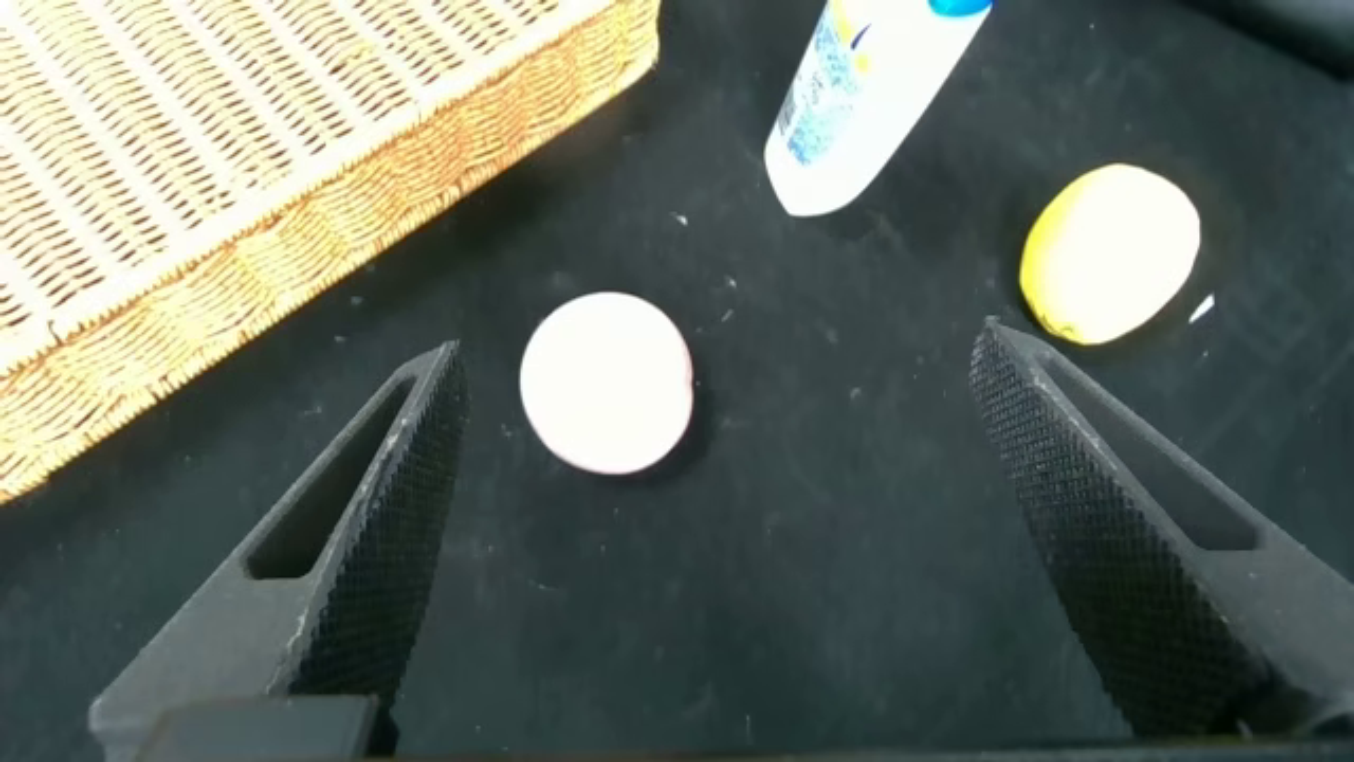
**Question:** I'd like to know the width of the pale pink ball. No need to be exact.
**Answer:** 0.06 meters

